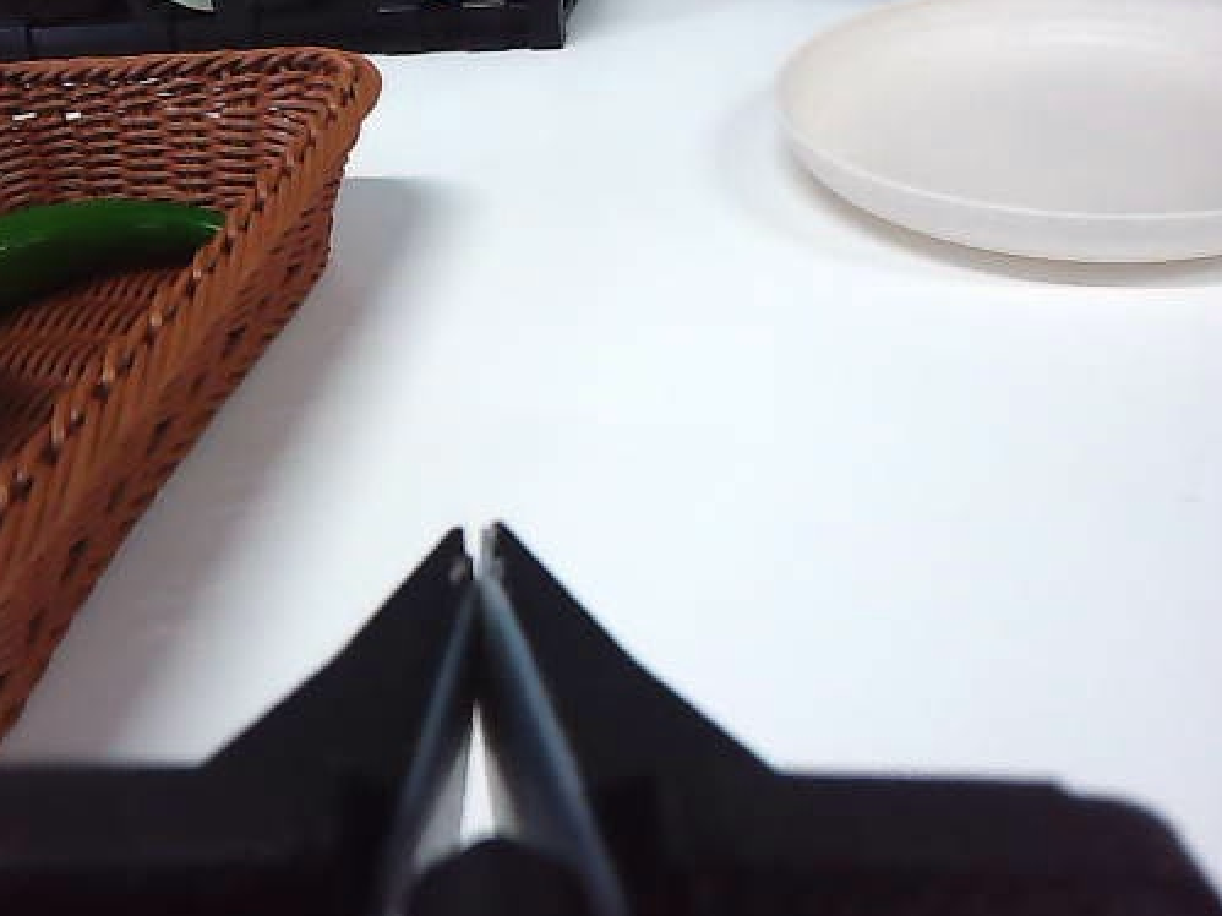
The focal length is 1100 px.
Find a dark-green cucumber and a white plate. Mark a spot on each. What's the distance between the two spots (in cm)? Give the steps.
Dark-green cucumber: pixel (1, 260), depth ≈ 36.2 cm
White plate: pixel (1044, 118), depth ≈ 41.8 cm
Offset in the image plane ≈ 37.3 cm
Depth offset = 41.8 - 36.2 = 5.6 cm
Straight-line distance = sqrt(offset in the image plane^2 + depth offset^2) = sqrt(37.3^2 + 5.6^2) = 37.7 cm
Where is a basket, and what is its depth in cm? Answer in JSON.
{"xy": [94, 388], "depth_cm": 24.7}
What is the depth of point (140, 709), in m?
0.254
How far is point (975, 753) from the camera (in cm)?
21.7
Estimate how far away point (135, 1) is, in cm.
61.9
